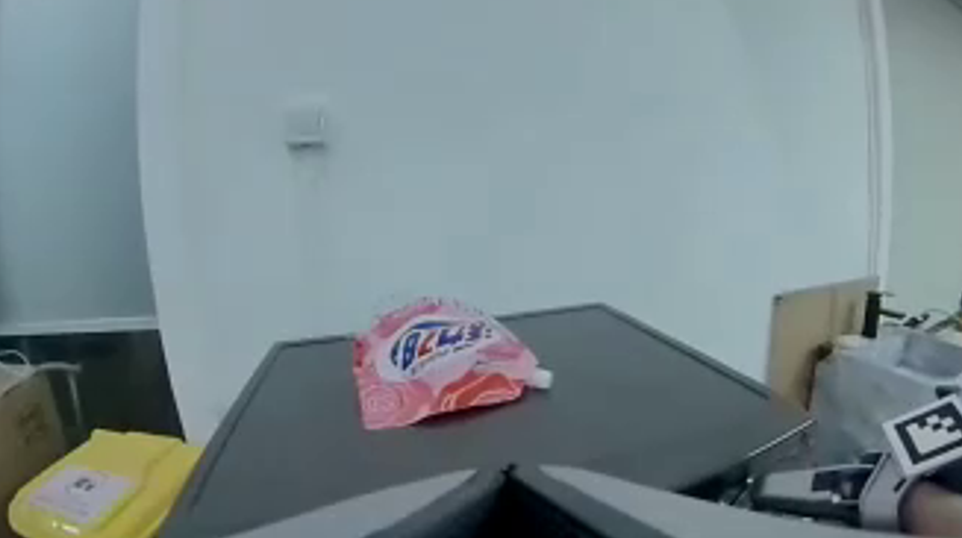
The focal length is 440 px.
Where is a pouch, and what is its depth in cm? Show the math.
Position in the image: (442, 360)
Endpoints: (353, 379), (516, 338)
Size in the image = √((516 − 353)² + (379 − 338)²) = 168 px
Actual size ≈ 21.3 cm
Depth = focal length × actual size ÷ size in the image = 440 × 21.3 ÷ 168 = 55.8 cm
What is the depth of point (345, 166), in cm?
93.6
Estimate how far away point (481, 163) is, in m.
1.001
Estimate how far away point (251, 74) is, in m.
0.865
